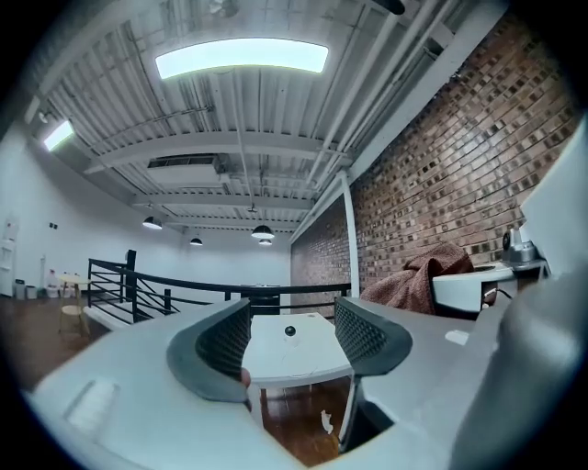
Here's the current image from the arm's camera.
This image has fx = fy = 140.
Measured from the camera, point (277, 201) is 11.5 ft away.
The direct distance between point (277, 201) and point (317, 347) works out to 10.6 ft.
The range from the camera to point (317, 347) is 2.0 ft.
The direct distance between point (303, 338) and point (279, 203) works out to 10.2 ft.
